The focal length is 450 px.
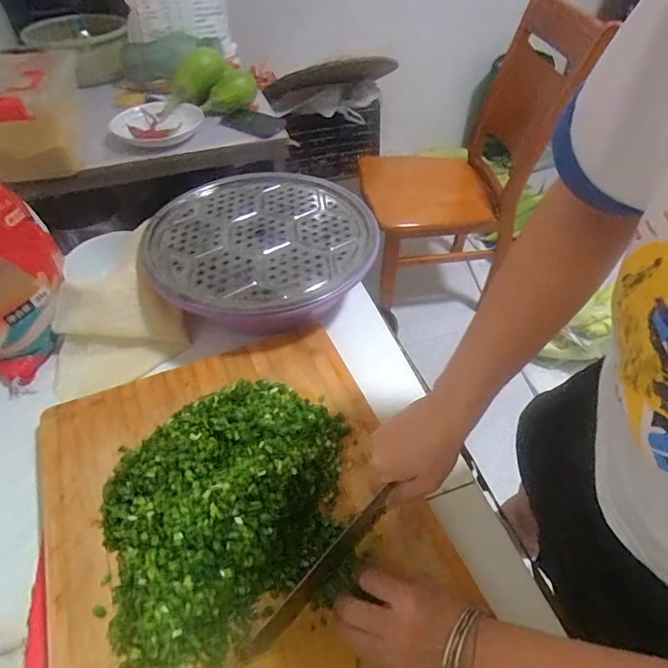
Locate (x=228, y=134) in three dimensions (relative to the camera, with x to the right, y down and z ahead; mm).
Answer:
(-241, -456, 1041)

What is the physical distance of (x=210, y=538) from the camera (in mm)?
412

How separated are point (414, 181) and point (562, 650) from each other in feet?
4.595

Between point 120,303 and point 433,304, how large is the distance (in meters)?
1.280

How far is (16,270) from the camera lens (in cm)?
58.7

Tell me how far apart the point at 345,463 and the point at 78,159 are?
870mm

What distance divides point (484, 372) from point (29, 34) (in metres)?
1.763

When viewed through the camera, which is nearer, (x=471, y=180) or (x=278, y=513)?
(x=278, y=513)

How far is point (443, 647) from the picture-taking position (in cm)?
35.3

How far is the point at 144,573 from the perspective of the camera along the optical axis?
0.405 m

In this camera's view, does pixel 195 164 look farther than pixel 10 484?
Yes

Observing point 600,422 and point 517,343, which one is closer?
point 517,343

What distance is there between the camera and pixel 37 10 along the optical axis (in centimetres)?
143.3

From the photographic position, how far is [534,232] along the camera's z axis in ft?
1.205

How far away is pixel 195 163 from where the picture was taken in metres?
1.031

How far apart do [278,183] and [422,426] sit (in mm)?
552

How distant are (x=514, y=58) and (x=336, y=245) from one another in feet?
3.672

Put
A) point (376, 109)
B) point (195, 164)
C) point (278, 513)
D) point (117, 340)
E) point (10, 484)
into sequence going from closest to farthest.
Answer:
point (278, 513) < point (10, 484) < point (117, 340) < point (195, 164) < point (376, 109)

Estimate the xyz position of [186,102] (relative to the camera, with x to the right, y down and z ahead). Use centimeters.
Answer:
(-36.2, -56.8, 111.6)

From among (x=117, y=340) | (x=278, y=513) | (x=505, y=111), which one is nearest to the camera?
(x=278, y=513)

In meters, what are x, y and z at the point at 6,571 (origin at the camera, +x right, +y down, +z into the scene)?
(-0.338, 0.245, 0.469)

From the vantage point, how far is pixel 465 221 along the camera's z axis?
1437mm

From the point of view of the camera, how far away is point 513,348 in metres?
0.374
